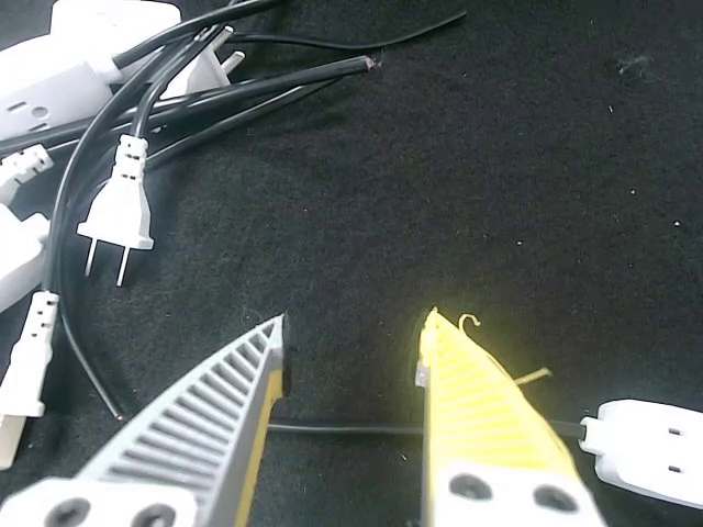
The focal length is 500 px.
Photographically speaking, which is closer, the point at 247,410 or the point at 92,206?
the point at 247,410

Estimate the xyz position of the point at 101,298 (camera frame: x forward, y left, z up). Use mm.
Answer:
(183, 86, -16)

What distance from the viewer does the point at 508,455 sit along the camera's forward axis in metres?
0.078

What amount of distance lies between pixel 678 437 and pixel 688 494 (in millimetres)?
18

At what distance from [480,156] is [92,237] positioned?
16.4 cm

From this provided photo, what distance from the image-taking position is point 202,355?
0.178 metres

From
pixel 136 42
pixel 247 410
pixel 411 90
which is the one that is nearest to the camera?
pixel 247 410

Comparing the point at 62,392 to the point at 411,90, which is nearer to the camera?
the point at 62,392

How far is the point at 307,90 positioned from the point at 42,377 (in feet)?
0.502

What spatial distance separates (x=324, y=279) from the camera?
0.194 m

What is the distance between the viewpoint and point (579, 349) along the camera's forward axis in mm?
193

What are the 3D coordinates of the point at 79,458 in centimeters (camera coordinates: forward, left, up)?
(16.2, 8.4, -6.6)

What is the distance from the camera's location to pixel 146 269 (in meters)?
0.189

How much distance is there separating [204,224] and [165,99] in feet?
0.165

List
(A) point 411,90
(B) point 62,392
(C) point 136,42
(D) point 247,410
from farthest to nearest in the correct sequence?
(A) point 411,90
(C) point 136,42
(B) point 62,392
(D) point 247,410

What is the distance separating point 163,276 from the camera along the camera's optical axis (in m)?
0.188

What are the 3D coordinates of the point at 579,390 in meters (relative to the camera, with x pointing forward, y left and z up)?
(0.187, -0.090, -0.050)

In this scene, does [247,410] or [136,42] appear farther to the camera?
[136,42]

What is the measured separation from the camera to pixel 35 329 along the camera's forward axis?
162mm

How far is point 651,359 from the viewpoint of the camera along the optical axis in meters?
0.194

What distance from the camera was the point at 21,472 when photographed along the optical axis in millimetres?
158

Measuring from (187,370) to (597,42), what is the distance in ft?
0.834

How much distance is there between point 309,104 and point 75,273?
0.392 feet
